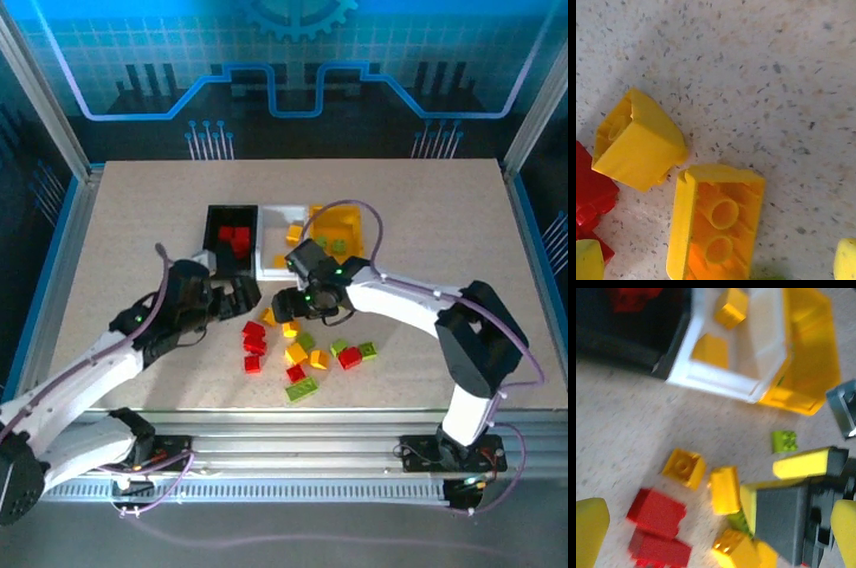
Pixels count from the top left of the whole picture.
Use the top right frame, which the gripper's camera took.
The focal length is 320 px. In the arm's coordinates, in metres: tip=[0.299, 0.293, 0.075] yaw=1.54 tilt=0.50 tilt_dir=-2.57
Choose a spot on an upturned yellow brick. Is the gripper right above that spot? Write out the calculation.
Upturned yellow brick: pixel (714, 224)
Going straight down, the gripper lands at: (746, 216)
Error right in the picture ≈ -0.011 m
Error up in the picture ≈ -0.001 m
Picture right, in the arm's axes = (cos(yaw), sin(yaw)) = (cos(1.54), sin(1.54)) = (0.031, 1.000)
Picture up, in the arm's axes = (-sin(yaw), cos(yaw)) = (-1.000, 0.031)
Move = error right × picture right + error up × picture up = -0.011 × (0.031, 1.000) + (-0.001) × (-1.000, 0.031) = (0.001, -0.011) m
Goal = tip + move = (0.299, 0.293) + (0.001, -0.011) = (0.300, 0.282) m
Length of the move = √(0.001² + (-0.011)²) = 0.011 m
Lined up (within 0.02 m)? 0.011 < 0.02, so yes
